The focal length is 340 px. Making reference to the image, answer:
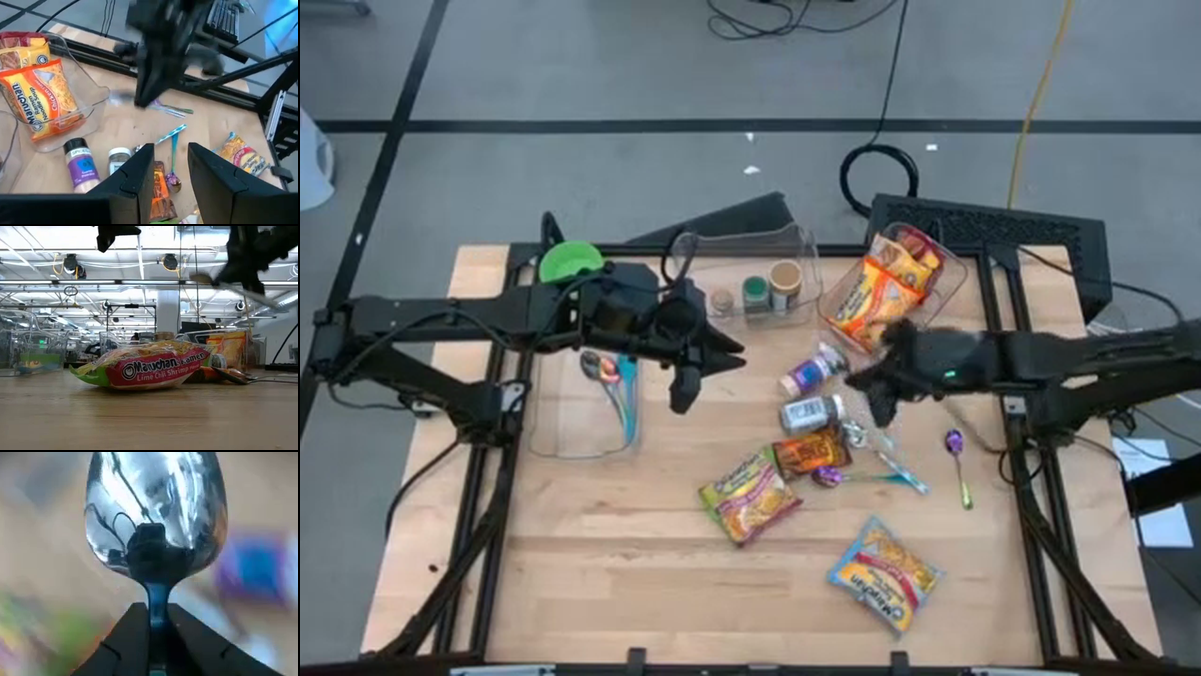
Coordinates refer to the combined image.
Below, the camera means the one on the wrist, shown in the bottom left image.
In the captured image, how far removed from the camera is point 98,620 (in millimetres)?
323

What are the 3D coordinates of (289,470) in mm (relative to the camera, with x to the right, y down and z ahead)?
(124, -83, 306)

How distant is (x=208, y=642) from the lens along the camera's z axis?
0.253 feet

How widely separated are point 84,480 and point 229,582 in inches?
10.04

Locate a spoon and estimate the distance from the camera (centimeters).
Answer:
(153, 490), 8.9 centimeters

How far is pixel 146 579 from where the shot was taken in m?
0.093

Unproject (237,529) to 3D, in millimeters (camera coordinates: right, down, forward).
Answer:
(78, -31, 303)

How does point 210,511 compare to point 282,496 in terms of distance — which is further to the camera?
point 282,496

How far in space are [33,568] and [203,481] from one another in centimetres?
33.8

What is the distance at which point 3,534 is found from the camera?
445 mm

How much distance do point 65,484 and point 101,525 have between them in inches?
14.43

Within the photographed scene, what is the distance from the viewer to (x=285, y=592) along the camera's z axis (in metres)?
0.228

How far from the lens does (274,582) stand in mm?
229

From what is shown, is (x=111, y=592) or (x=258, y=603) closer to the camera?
(x=258, y=603)

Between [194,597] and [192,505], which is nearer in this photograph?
[192,505]

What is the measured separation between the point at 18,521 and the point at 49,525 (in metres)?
0.064

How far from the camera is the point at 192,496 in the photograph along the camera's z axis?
90 mm

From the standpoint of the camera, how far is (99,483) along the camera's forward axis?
0.093 metres
